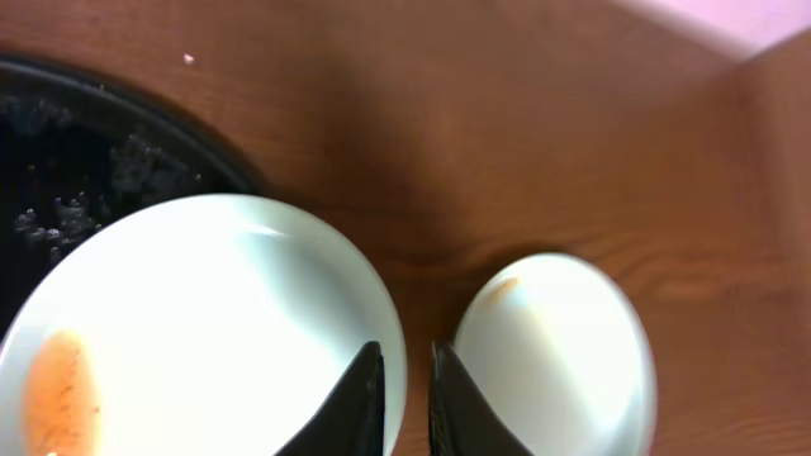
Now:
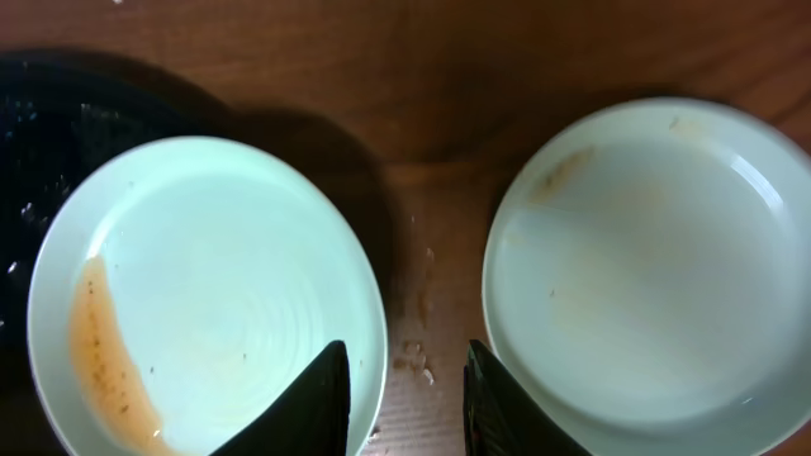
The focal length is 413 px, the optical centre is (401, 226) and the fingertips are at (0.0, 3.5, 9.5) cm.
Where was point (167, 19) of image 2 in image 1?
[231, 90]
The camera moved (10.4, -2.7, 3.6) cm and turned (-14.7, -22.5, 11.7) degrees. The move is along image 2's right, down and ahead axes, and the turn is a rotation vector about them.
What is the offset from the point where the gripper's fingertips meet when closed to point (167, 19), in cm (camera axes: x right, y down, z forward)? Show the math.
Match in image 1: (231, 90)
Lens distortion: small
Corrected for the turn = (231, 90) rotated by (14.7, 22.5, -11.7) degrees = (358, 2)
Disparity in x = 358 - 167 = 191 px
Pixels from centre = 358 - 401 = -43 px
Depth = (focal length * move right - pixels from centre * move ahead) / disparity = (413 * 10.4 - (-43) * 3.6) / 191 = (4295.2 - (-154.8)) / 191 = 4450 / 191 = 23.3 cm
Right of the camera ≈ -13.3 cm
Down from the camera ≈ -11.8 cm
Offset = (right, down, depth) - fingertips = (-13.3, -11.8, 23.3) - (0.0, 3.5, 9.5) = (-13.3, -15.3, 13.8) cm
Would the fingertips close on that exact spot? no
